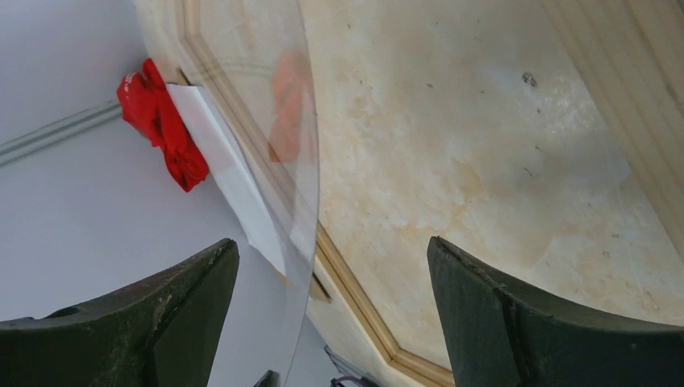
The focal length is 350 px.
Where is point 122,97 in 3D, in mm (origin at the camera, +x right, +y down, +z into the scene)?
(-433, -194, 679)

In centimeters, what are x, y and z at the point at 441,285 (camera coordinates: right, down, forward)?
(3.7, 3.4, 13.1)

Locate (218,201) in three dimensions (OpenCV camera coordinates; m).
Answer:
(-0.292, 0.013, 0.824)

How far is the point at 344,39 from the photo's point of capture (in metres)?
0.181

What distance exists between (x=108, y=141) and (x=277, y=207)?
0.545 m

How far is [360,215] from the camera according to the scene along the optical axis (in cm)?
28.0

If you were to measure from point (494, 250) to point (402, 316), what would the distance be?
172 millimetres

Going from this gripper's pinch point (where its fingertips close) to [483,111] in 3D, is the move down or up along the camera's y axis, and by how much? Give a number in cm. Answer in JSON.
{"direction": "up", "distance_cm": 5.4}

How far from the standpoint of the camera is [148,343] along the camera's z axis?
0.257ft

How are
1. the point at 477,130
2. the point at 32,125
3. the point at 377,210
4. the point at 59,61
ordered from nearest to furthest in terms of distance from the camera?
the point at 477,130, the point at 377,210, the point at 59,61, the point at 32,125

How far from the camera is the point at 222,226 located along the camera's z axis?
2.674 feet

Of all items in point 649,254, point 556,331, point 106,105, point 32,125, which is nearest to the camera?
point 556,331

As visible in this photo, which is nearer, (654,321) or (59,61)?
(654,321)

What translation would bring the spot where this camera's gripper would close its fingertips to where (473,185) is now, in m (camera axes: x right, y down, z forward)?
(0.066, -0.025, 0.015)

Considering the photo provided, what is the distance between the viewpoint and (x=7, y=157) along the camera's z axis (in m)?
0.685

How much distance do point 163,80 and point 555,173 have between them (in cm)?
69.2

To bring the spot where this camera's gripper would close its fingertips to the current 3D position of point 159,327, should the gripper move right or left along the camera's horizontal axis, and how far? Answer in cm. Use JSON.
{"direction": "left", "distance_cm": 4.0}

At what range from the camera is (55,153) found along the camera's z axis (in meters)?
0.725

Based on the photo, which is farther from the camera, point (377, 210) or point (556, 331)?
point (377, 210)

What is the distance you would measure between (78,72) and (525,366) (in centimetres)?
79.9

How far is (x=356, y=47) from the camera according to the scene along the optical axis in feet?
0.582

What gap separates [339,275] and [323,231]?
0.051m

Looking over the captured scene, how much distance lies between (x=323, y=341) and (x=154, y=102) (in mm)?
645

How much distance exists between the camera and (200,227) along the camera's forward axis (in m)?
0.798

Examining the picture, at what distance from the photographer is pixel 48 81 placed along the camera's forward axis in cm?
60.6

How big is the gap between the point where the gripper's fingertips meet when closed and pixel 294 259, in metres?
0.399

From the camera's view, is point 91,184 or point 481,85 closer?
point 481,85
